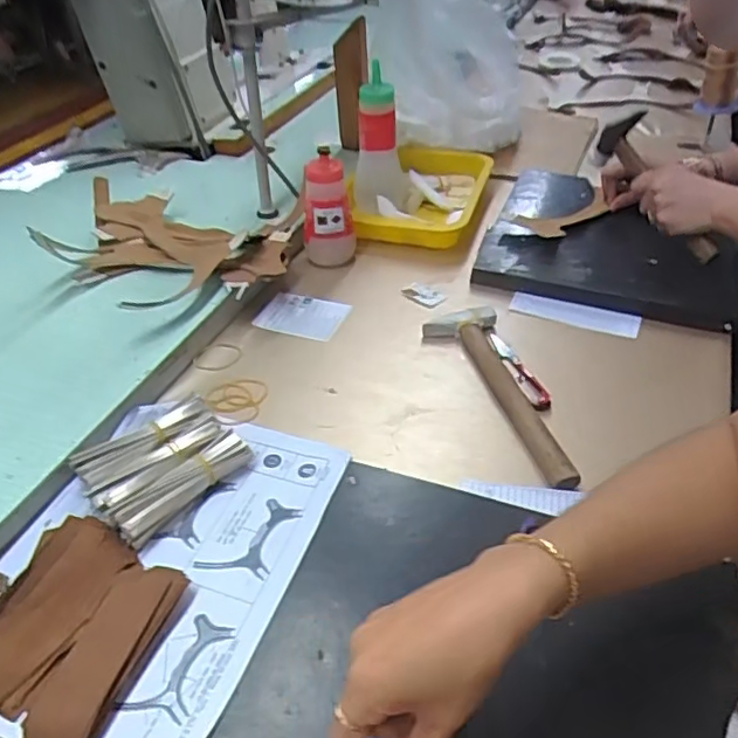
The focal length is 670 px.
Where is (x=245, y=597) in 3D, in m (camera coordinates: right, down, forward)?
(-0.093, 0.170, 0.499)

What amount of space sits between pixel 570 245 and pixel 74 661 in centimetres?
68.1

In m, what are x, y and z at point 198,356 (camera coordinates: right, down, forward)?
(-0.181, -0.014, 0.708)

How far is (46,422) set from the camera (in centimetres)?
60.5

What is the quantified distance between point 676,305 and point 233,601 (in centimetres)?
56.8

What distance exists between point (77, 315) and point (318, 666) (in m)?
0.477

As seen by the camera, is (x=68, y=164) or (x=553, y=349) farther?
(x=68, y=164)

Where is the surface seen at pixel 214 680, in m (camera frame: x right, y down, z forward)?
(-0.104, 0.210, 0.451)

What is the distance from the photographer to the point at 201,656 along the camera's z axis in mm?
464

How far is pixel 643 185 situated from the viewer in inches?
30.70

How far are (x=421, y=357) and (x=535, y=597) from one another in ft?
1.279

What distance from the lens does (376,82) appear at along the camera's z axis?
0.839 meters

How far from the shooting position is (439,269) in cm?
84.2

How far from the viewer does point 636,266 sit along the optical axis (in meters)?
0.794

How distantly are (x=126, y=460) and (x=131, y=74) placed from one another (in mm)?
681

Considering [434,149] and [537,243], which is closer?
[537,243]

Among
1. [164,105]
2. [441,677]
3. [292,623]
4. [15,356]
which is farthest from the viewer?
[164,105]

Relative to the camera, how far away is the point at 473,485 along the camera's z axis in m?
0.553

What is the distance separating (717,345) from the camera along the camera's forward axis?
71.3cm

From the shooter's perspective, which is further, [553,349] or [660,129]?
[660,129]

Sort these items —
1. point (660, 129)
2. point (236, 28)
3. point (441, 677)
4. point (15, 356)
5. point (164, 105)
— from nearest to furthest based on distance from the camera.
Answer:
1. point (441, 677)
2. point (15, 356)
3. point (236, 28)
4. point (164, 105)
5. point (660, 129)

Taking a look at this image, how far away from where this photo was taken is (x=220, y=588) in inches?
19.84

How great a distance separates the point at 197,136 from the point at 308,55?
1.380 ft
